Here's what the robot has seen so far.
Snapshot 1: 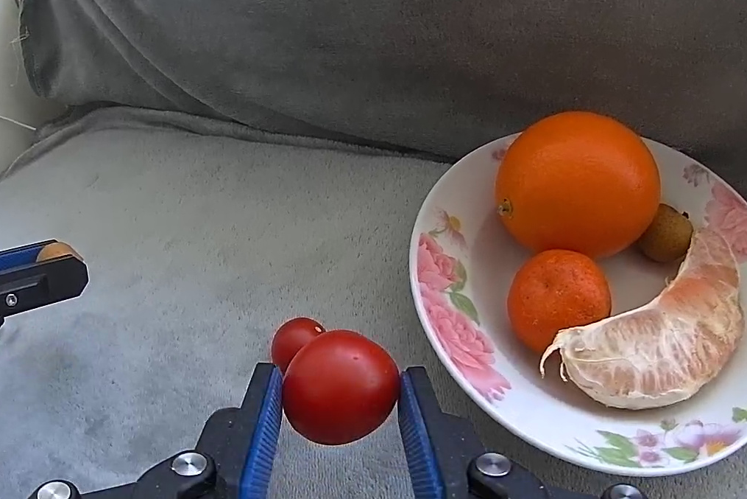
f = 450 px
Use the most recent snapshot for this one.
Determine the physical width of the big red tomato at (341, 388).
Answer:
Approximately 3.0 cm.
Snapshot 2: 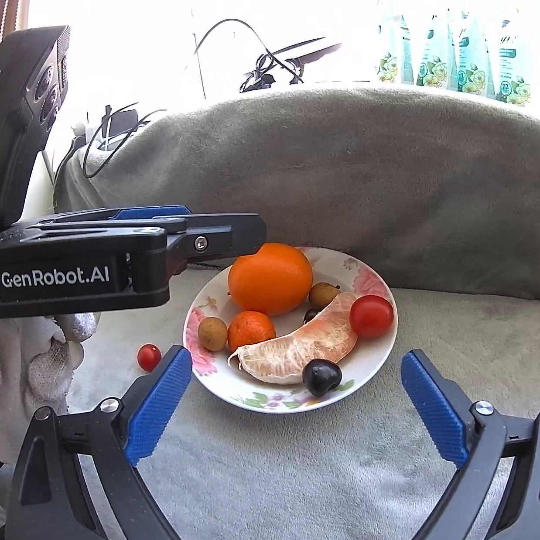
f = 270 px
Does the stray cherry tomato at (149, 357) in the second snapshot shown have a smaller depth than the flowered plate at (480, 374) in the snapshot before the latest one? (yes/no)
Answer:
No.
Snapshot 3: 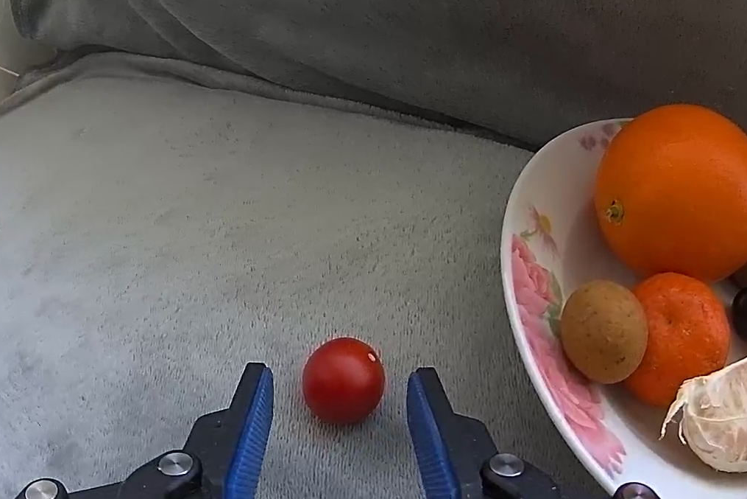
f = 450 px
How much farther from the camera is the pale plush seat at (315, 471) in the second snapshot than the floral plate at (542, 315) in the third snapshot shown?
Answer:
2.2 cm.
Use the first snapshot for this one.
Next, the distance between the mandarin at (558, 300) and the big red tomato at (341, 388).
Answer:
Approximately 8.6 cm.
